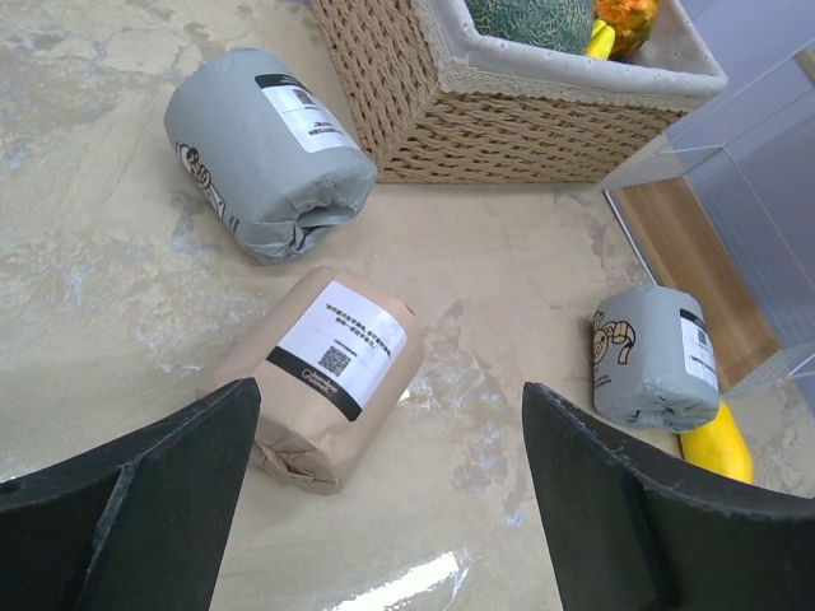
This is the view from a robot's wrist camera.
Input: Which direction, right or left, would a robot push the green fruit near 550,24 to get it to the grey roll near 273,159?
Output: left
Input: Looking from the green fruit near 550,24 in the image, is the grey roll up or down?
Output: down
